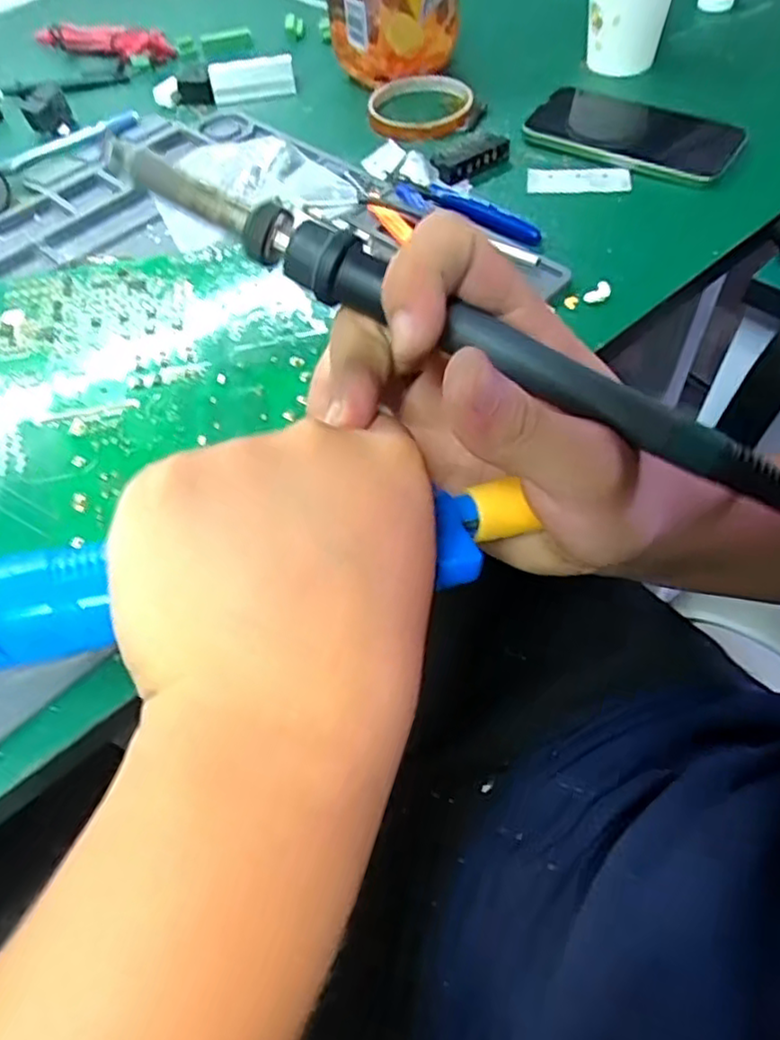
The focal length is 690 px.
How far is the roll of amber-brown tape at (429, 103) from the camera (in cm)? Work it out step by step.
Edges: (367, 113), (474, 104)
True span ≈ 8.5 cm
Span in pixels = √((474 − 367)² + (113 − 104)²) = 107 px
Distance from the camera = focal length × true span / span in pixels = 690 × 8.5 / 107 = 54.8 cm
